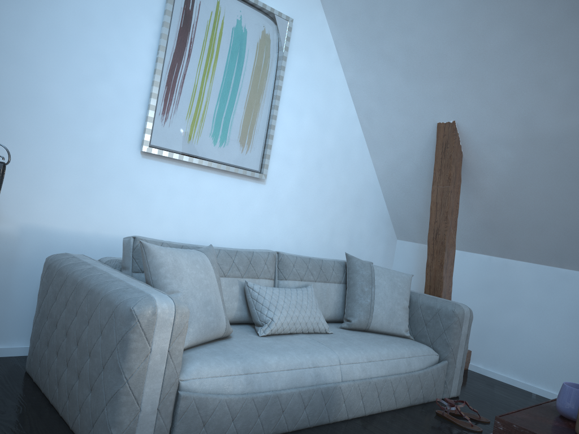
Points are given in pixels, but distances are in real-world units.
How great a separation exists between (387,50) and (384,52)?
0.03 meters

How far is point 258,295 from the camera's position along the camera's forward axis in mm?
2732

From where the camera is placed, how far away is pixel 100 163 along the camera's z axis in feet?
9.46

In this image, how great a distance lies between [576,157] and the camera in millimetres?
3158

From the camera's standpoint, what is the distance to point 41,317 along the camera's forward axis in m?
2.38

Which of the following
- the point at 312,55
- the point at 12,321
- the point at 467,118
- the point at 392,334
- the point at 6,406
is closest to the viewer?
the point at 6,406

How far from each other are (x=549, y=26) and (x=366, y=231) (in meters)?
2.20

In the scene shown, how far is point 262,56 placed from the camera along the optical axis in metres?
3.51

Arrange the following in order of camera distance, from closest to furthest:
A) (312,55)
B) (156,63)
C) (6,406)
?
(6,406), (156,63), (312,55)

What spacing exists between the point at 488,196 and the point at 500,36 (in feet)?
3.99

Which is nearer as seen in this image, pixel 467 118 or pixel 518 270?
pixel 467 118

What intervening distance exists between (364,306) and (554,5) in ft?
6.68

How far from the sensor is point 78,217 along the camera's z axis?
9.30 ft

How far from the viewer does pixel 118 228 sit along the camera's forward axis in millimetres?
2996

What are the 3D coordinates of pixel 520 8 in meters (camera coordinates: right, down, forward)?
(1.33, -1.20, 2.89)

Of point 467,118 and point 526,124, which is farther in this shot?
point 467,118

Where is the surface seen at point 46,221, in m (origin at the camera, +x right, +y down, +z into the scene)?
(-1.32, 0.02, 2.72)

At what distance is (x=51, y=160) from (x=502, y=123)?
2817 mm

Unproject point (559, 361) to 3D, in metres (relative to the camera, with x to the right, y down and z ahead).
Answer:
(1.96, 1.05, 3.63)

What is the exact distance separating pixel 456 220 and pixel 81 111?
105 inches

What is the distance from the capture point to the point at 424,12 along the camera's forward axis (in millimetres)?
3311

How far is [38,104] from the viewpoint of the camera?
264cm

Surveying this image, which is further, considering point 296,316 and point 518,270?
point 518,270
